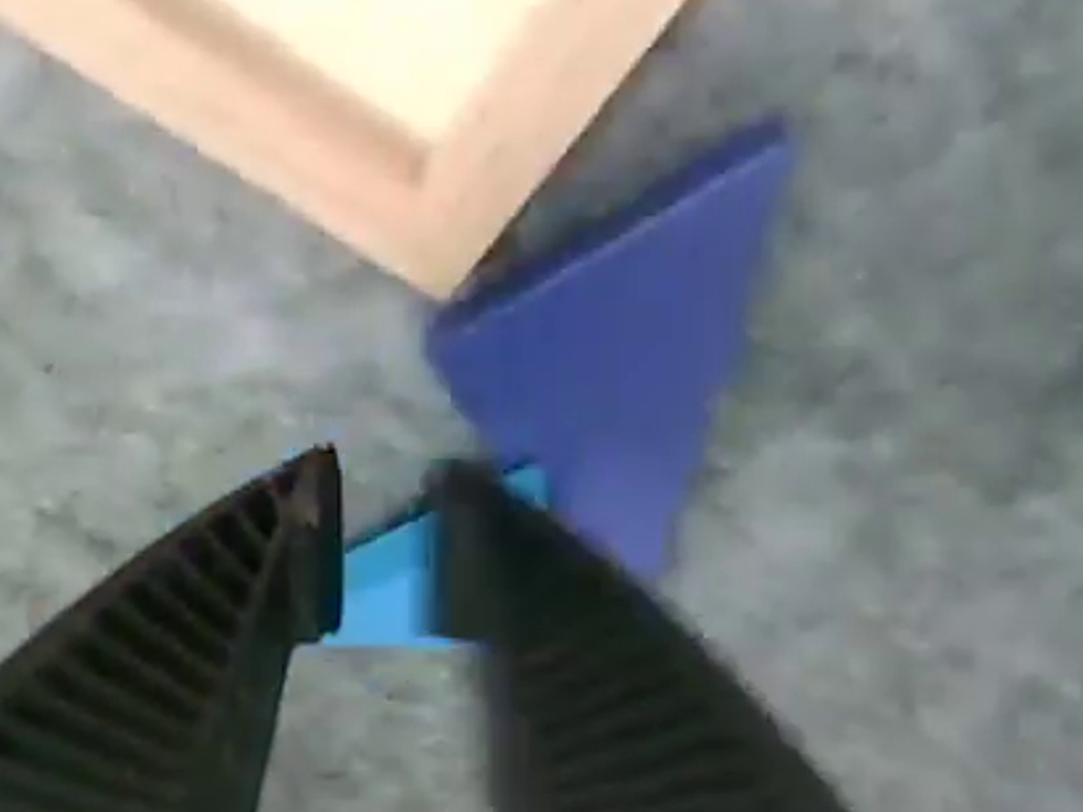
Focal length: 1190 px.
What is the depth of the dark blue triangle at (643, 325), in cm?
13.0
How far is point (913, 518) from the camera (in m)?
0.152
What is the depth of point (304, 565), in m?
0.112
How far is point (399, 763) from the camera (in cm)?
17.2
